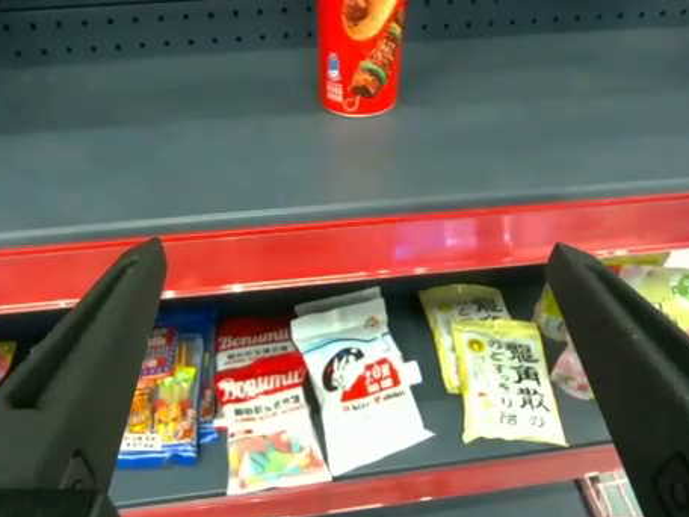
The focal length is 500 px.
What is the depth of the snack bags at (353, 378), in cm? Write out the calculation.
Physical span ≈ 12.4 cm
Edges: (317, 392), (402, 361)
Span in the image = sqrt((402 - 317)^2 + (392 - 361)^2) = 90 px
Depth = focal length * physical span / span in the image = 500 * 12.4 / 90 = 68.9 cm
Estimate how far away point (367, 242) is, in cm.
32.1
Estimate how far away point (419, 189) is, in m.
0.333
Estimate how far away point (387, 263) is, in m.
0.327
